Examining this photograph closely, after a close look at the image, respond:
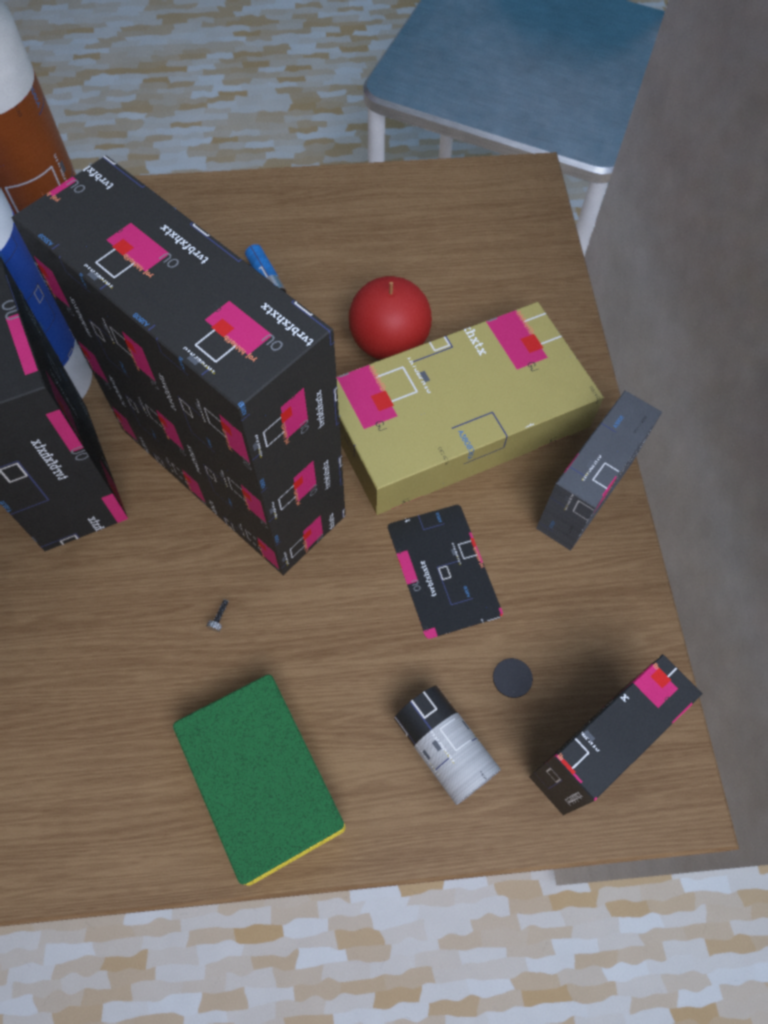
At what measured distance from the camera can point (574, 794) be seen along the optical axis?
435mm

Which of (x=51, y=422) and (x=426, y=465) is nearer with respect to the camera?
(x=51, y=422)

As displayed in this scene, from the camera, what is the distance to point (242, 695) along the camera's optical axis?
0.48m

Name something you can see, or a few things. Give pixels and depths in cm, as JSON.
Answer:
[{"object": "coin", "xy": [512, 678], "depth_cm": 51.4}, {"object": "box", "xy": [461, 406], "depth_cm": 55.7}]

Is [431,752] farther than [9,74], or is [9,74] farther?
[9,74]

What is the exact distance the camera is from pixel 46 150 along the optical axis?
560 millimetres

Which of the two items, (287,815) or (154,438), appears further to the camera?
(154,438)

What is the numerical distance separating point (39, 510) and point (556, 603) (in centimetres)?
33.5

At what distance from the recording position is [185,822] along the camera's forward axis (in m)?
0.48

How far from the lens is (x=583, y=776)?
417 mm

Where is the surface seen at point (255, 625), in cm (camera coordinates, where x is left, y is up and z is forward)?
(8.3, -7.4, 52.9)

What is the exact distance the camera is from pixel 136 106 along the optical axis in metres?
1.94

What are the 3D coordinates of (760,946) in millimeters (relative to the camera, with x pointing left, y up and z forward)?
(-550, -635, 1191)

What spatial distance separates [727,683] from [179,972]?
94.4cm

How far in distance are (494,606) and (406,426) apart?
13.4 cm

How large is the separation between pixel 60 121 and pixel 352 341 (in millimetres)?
1680

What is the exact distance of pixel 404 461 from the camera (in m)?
0.54

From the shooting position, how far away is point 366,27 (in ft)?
6.83
